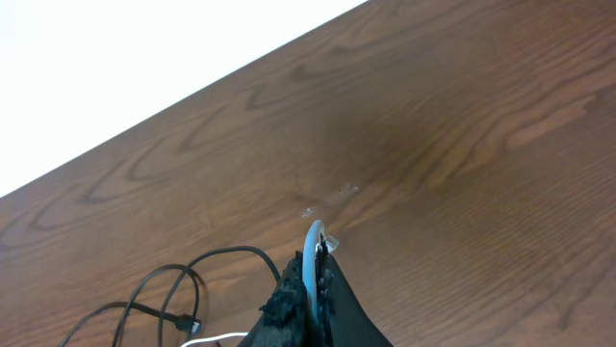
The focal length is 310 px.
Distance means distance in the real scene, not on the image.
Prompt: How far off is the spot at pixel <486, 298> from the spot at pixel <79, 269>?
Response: About 56.6 centimeters.

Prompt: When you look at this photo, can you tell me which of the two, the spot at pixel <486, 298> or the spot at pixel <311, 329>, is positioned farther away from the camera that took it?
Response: The spot at pixel <486, 298>.

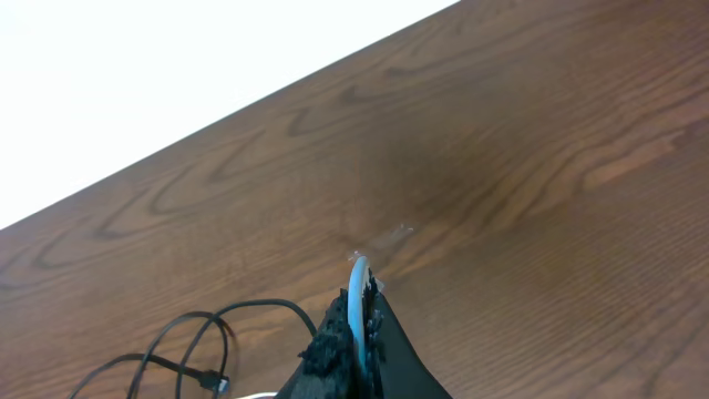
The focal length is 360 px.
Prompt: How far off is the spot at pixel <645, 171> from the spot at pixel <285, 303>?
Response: About 41.7 centimeters.

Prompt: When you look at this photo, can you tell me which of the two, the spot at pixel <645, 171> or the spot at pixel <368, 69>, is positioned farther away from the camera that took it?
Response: The spot at pixel <368, 69>.

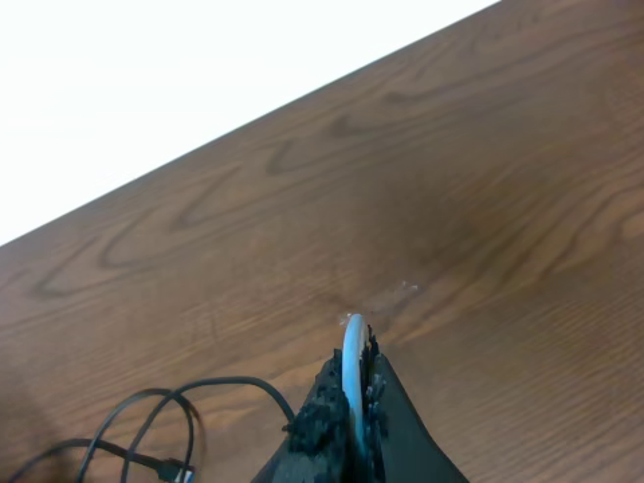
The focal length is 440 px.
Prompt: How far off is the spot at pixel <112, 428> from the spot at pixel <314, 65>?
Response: About 46.6 centimeters.

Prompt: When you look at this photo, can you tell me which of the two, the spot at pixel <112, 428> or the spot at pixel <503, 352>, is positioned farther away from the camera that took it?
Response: The spot at pixel <112, 428>.

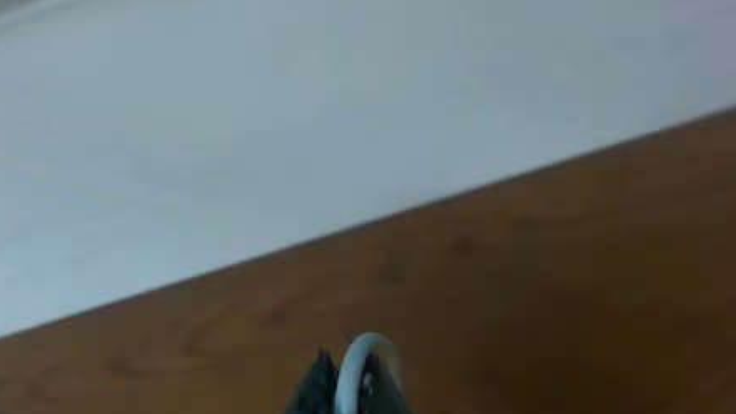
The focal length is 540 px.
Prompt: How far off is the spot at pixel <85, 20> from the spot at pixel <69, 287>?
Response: About 35.4 centimeters.

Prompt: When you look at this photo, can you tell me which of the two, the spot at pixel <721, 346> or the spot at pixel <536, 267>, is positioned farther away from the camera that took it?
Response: The spot at pixel <536, 267>.

